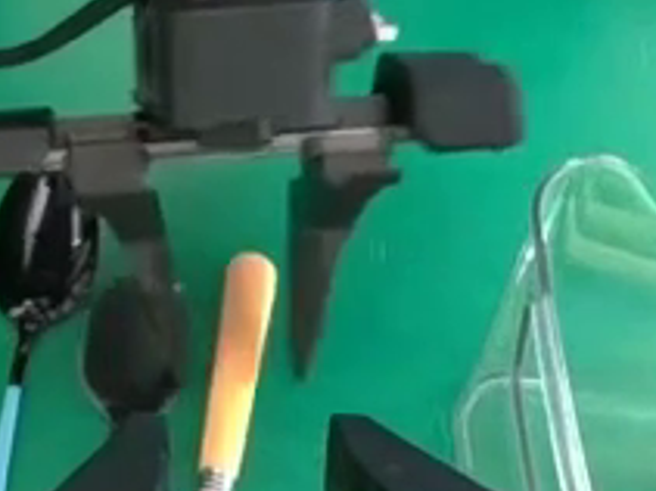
The spot at pixel 79,483 has a depth from the camera of 0.083 m.
The orange handle at 237,365 has a depth from the camera of 0.350 m.
The spot at pixel 539,125 has a depth from the camera of 0.481 m.
The spot at pixel 275,309 has a depth from the camera of 0.386 m.
The spot at pixel 17,128 has a depth from the camera of 0.306 m.
The spot at pixel 638,203 has a depth from the camera of 0.327 m.
The estimated depth of the spot at pixel 122,73 from the camera is 0.446 m.
The estimated depth of the spot at pixel 172,215 from the camera is 0.403 m.
